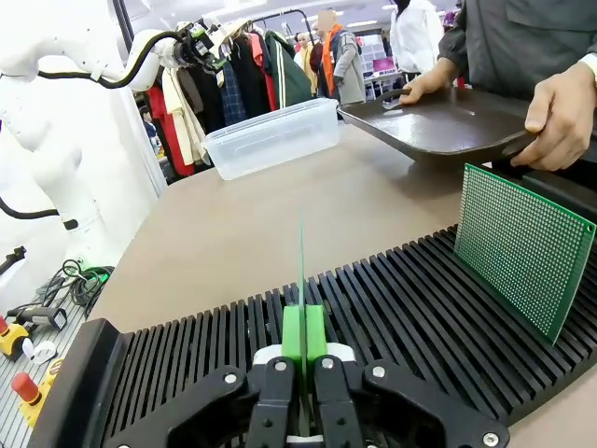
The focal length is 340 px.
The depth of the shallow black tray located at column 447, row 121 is 20.2 inches.
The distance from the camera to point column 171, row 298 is 13.6 inches.
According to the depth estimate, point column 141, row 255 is 19.5 inches from the camera.
